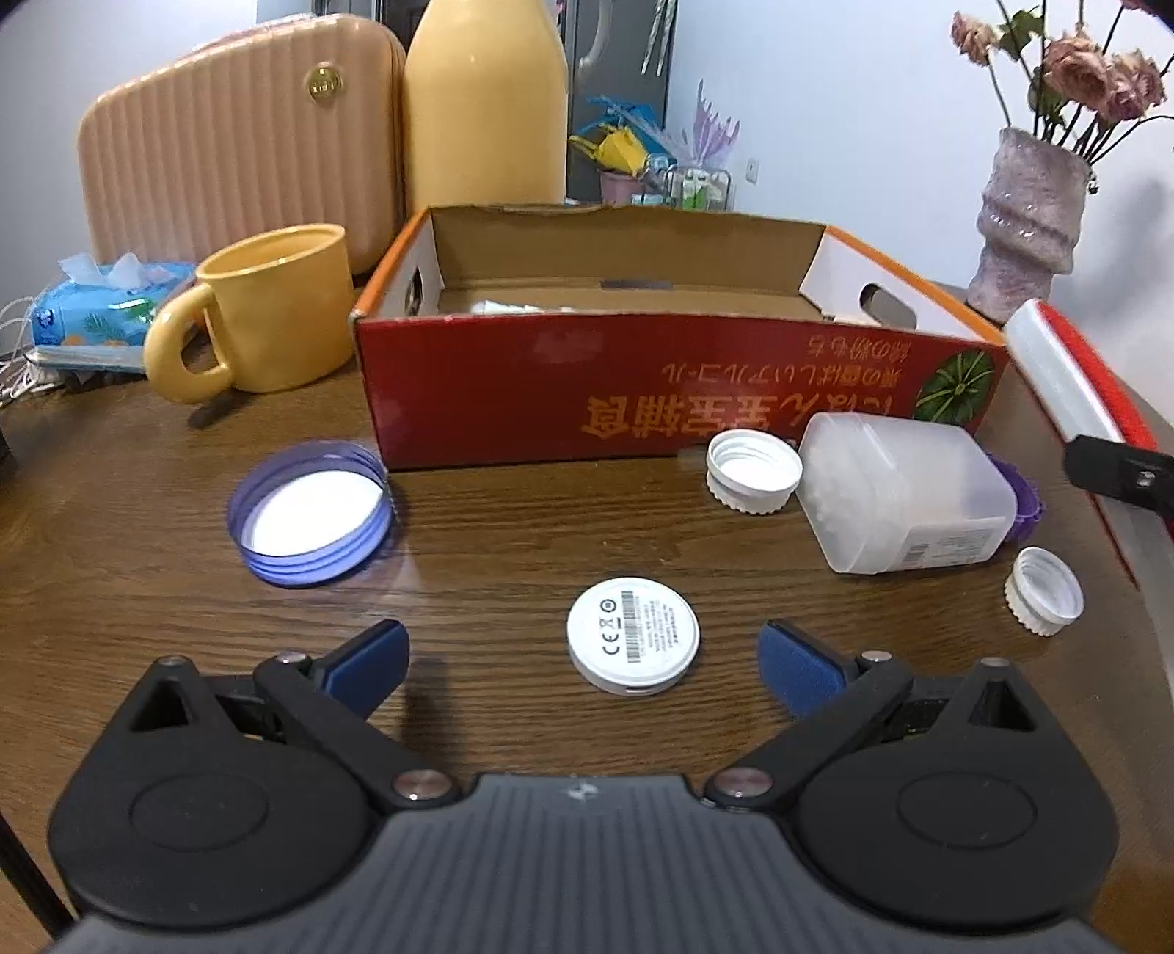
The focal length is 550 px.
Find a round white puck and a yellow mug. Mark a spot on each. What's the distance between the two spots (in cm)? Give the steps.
Round white puck: at (633, 637), depth ≈ 16.1 cm
Yellow mug: at (275, 296), depth ≈ 24.4 cm
Difference across the image ≈ 23.1 cm
Depth difference = 24.4 − 16.1 = 8.3 cm
Straight-line distance = √(difference across the image² + depth difference²) = √(23.1² + 8.3²) = 24.5 cm
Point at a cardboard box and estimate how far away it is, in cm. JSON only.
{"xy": [698, 326], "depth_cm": 20.0}
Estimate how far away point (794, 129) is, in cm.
127.2
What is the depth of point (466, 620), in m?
0.173
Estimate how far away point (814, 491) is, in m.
0.208
